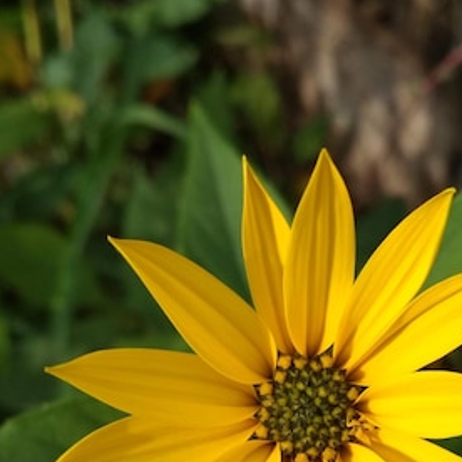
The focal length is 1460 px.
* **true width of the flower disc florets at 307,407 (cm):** 1.7
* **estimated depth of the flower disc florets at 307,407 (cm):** 24.3
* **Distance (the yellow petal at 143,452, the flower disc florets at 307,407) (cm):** 3.4
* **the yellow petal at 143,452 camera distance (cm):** 22.1
